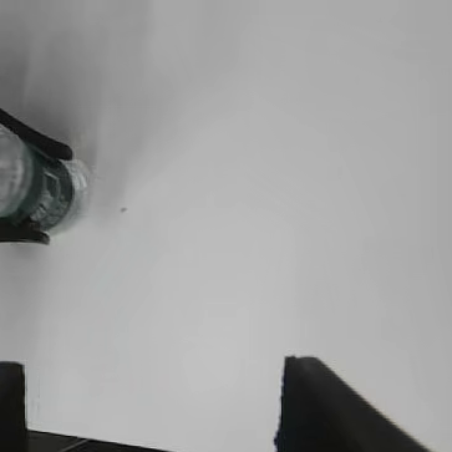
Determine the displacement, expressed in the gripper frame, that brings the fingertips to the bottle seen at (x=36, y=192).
left: 6.9 cm, down: 3.8 cm and forward: 27.5 cm

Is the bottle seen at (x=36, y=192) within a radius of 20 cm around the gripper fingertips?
no

